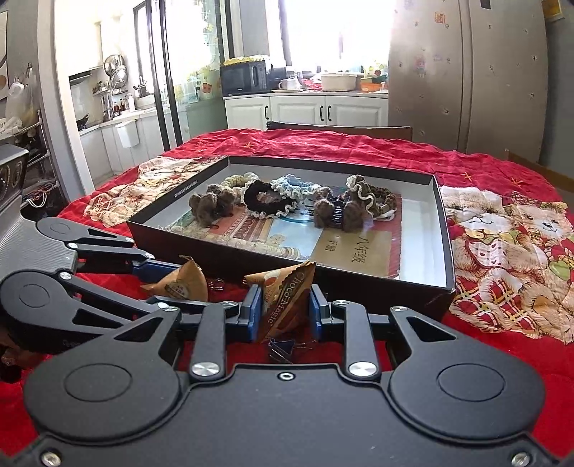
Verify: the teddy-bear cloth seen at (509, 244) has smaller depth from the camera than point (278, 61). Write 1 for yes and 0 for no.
1
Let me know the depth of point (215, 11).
70.3 in.
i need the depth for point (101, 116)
120.2 in.
